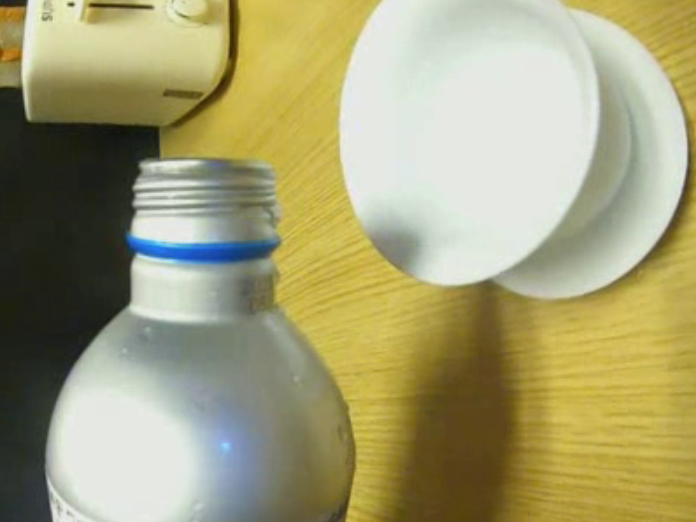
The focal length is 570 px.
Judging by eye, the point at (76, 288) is 503 mm from the camera.
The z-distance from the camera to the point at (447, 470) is 212 mm.
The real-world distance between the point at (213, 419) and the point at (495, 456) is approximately 144 mm.
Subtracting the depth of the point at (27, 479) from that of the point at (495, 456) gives -268 mm.
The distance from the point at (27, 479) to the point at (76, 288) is 235 mm.
